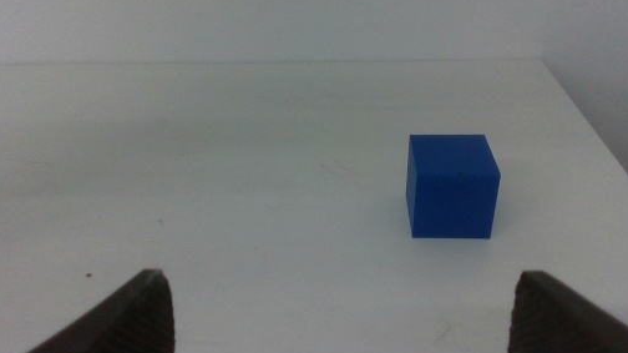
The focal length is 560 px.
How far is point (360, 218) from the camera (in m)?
0.40
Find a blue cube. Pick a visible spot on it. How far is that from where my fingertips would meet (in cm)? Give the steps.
Where the fingertips would meet: pixel (345, 306), depth ≈ 11.9 cm
Blue cube: pixel (454, 185), depth ≈ 35.1 cm
Ahead = object depth - fingertip depth = 35.1 - 11.9 = 23.2 cm
Right of the fingertips ≈ 8.0 cm
Down from the fingertips ≈ -1.3 cm
Distance = √(ahead² + right² + down²) = √(23.2² + 8.0² + (-1.3)²) = 24.6 cm
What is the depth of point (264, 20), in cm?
61.4
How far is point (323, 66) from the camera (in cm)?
62.0
